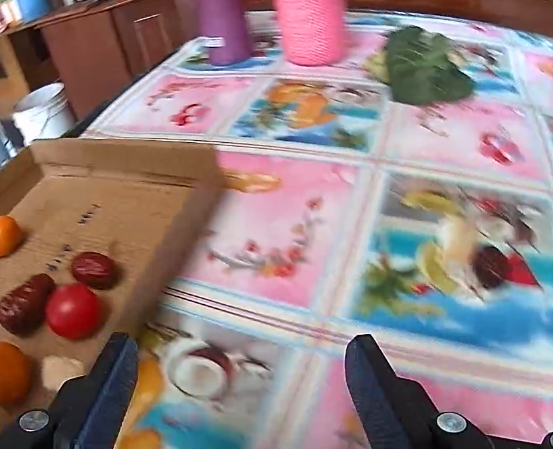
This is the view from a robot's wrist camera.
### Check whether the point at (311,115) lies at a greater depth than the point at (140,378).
yes

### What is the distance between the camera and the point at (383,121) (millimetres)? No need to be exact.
342 millimeters

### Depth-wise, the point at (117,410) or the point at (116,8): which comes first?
the point at (117,410)

